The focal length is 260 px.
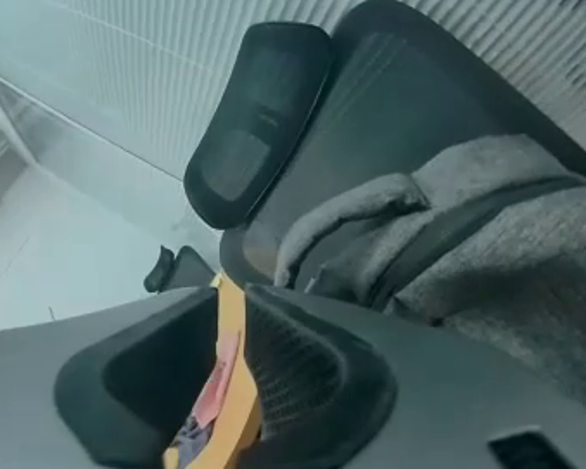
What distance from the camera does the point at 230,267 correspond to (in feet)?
1.718

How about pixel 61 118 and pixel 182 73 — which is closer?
pixel 182 73

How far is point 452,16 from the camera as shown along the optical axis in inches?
11.82

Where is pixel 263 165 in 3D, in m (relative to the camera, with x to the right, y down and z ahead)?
(-0.049, -0.118, 0.441)

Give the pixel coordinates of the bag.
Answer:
(536, 255)

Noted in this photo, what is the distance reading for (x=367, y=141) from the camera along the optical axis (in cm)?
37.2

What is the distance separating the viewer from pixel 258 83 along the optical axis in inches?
14.68

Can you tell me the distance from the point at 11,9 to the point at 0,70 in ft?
1.727

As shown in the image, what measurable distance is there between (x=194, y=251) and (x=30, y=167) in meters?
1.766

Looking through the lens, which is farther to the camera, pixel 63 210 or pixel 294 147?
pixel 63 210

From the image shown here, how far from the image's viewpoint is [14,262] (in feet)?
4.701

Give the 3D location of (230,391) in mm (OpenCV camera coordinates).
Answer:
(-104, 306, 486)

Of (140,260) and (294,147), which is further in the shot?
(140,260)

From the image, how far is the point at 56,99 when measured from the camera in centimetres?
67.7

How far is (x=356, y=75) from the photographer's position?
1.118ft

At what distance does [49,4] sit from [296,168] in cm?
80.7

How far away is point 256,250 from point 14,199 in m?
2.477

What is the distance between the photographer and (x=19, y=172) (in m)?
1.501
